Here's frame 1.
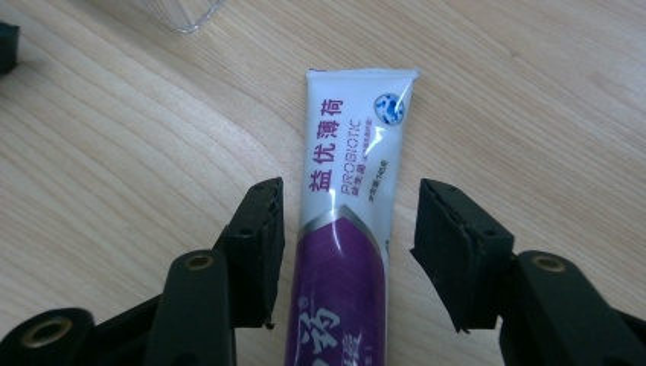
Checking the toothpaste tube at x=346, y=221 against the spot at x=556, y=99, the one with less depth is the toothpaste tube at x=346, y=221.
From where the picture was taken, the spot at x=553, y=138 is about 0.141 m away.
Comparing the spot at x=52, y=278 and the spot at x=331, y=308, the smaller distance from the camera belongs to the spot at x=331, y=308.
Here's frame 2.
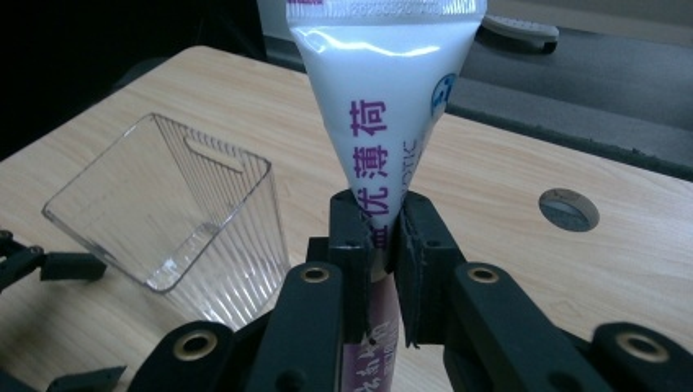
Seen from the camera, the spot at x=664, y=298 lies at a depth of 0.261 m.
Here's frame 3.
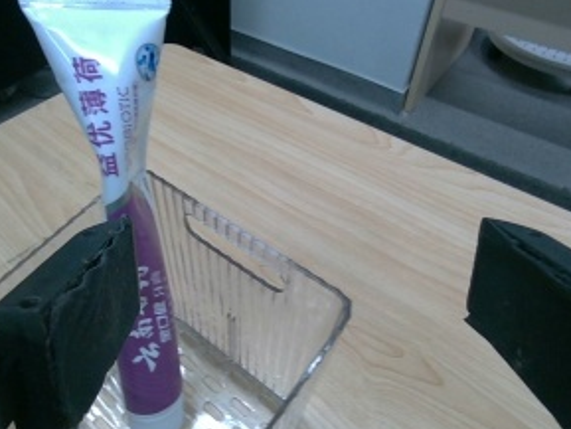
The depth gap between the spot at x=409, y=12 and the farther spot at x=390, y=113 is 0.194 m.
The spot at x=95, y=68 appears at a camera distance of 0.131 m.
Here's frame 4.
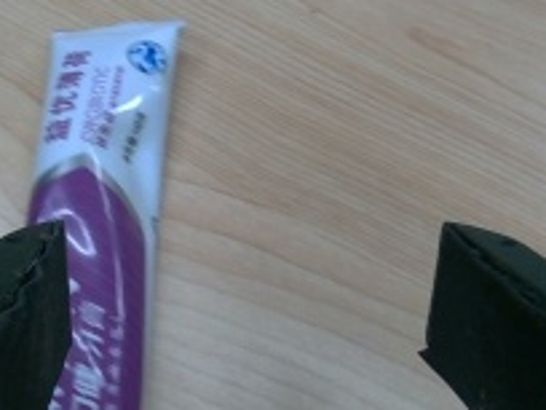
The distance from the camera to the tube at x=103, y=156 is 0.155 m.
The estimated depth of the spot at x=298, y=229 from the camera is 0.177 m.
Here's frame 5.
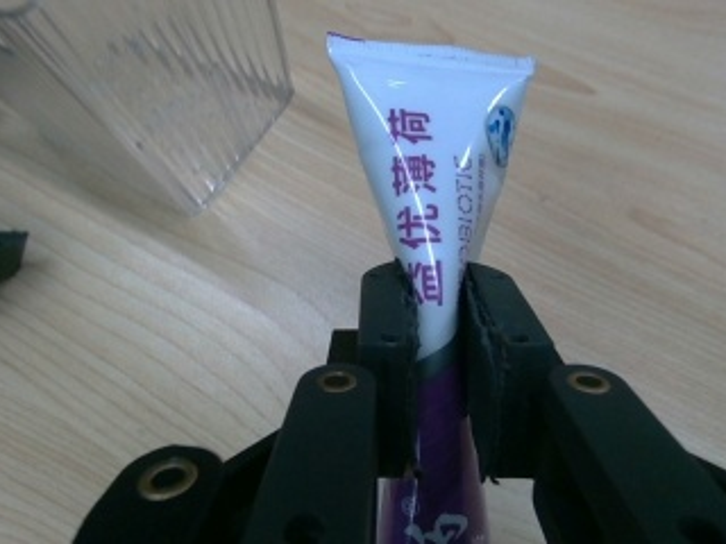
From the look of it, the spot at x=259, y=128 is 0.221 m from the camera.
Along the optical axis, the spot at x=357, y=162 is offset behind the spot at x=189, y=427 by 0.037 m.
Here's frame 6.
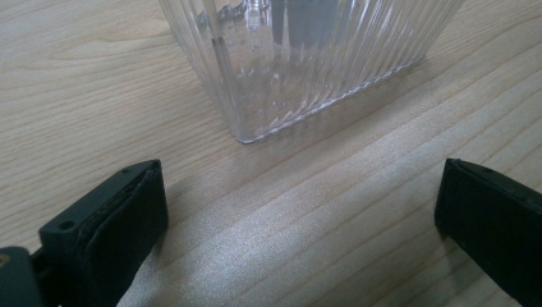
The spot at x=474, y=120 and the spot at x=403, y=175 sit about 0.042 m from each other.
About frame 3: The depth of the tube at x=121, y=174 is 0.141 m.
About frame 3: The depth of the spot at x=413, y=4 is 1.201 m.
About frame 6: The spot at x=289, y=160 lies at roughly 0.107 m from the camera.
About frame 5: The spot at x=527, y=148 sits 0.214 m from the camera.
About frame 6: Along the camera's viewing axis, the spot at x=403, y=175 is 0.103 m out.
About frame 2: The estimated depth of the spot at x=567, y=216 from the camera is 0.321 m.
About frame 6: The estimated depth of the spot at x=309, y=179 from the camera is 0.103 m.
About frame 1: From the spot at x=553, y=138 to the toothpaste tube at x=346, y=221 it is 0.101 m.
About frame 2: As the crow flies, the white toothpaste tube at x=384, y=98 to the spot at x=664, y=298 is 0.311 m.
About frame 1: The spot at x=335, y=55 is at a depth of 0.148 m.
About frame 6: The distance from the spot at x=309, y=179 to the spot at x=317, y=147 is 0.014 m.
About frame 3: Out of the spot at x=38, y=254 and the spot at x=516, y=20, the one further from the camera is the spot at x=516, y=20.
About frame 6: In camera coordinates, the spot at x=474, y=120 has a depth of 0.113 m.
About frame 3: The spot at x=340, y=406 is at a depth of 0.234 m.
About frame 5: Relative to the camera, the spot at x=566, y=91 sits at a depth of 0.223 m.
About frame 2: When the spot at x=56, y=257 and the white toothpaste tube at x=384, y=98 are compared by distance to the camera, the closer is the white toothpaste tube at x=384, y=98.
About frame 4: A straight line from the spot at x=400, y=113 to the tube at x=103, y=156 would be 0.103 m long.
